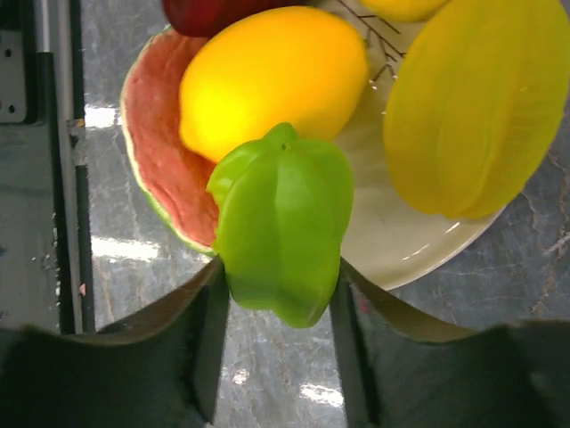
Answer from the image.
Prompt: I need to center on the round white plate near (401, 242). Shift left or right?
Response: Right.

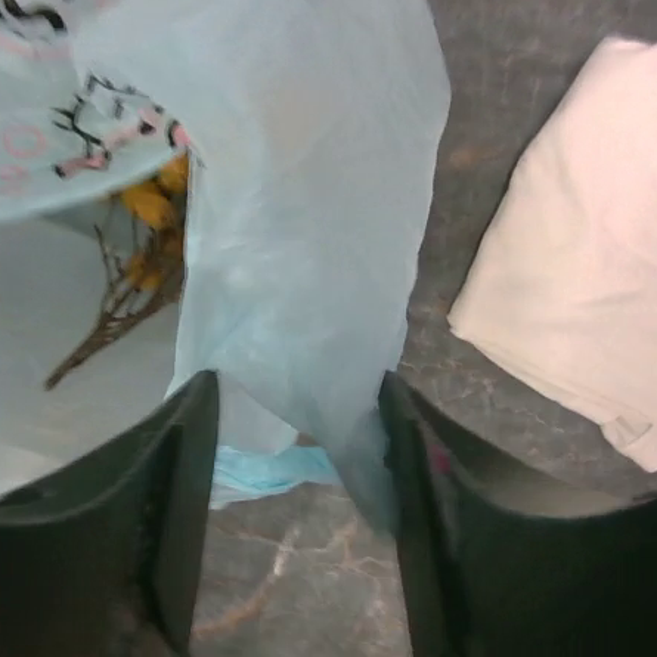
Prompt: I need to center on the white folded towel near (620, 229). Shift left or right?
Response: Right.

